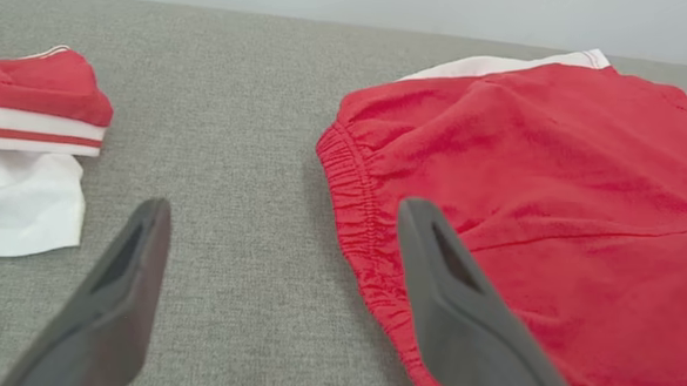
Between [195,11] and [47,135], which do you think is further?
[195,11]

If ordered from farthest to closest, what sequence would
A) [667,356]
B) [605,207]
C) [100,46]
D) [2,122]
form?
[100,46] → [605,207] → [667,356] → [2,122]

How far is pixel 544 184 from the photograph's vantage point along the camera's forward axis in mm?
286

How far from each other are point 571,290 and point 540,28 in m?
0.466

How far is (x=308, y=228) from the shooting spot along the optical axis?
25.2cm

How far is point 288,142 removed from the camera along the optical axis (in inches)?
11.46

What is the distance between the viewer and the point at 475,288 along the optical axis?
91 mm

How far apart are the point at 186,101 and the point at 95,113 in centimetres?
7.0

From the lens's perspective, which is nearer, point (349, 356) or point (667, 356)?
point (349, 356)

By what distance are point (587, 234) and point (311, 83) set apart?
6.55 inches

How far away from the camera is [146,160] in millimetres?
263

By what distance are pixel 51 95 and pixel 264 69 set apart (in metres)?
0.147

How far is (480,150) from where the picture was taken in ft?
0.943

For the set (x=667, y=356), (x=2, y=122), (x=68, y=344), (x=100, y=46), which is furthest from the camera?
(x=100, y=46)

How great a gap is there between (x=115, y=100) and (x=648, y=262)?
264 millimetres

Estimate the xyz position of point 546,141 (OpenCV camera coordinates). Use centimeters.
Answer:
(10.2, -2.7, 30.6)

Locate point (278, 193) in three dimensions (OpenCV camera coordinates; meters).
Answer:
(-0.030, 0.000, 0.264)

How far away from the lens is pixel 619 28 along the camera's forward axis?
0.650 m

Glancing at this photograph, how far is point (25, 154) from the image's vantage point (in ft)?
0.735

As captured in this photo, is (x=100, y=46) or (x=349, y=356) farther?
(x=100, y=46)

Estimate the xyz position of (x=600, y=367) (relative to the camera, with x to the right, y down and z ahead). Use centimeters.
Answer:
(9.2, 6.3, 22.4)

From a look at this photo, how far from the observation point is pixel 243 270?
0.230 metres

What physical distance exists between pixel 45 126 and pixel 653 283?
261mm
